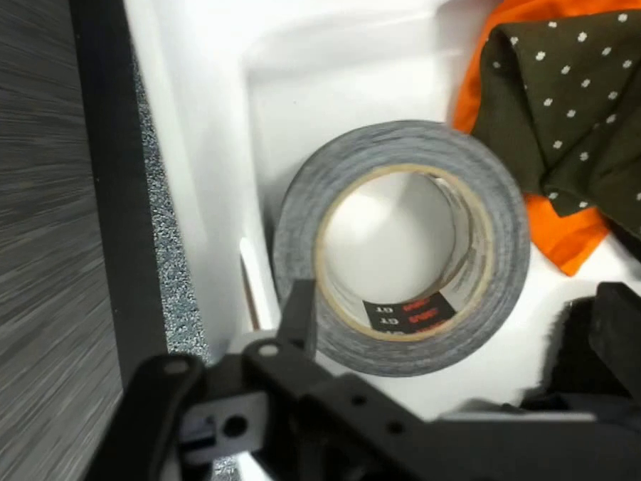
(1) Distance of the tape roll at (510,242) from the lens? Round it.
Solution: about 24 centimetres
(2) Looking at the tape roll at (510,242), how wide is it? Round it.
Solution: about 11 centimetres
